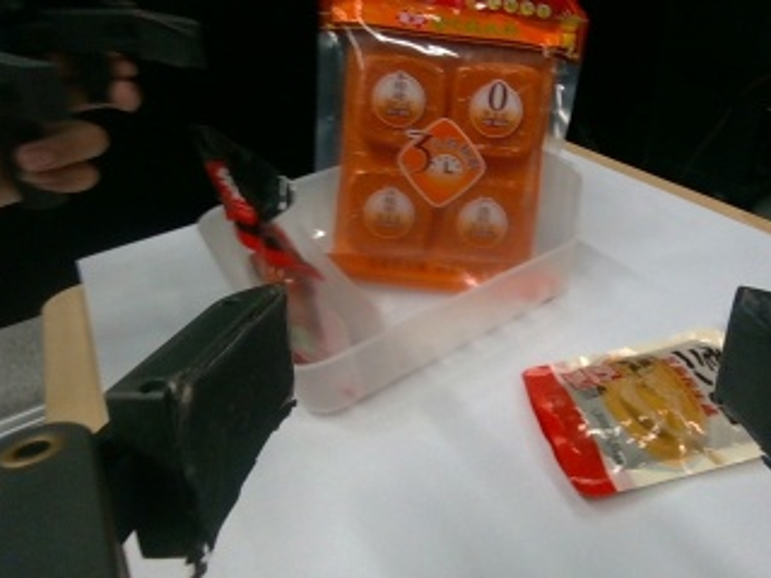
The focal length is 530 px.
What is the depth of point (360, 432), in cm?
30.7
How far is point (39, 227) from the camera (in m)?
1.201
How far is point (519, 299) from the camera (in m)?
0.363
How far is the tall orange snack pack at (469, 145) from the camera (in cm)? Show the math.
Real size ≈ 17.0 cm
Edge pixels: (319, 145), (552, 145)
Size in the image = 552 - 319 = 233 px
Distance from the camera = focal length * real size / size in the image = 530 * 17.0 / 233 = 38.7 cm
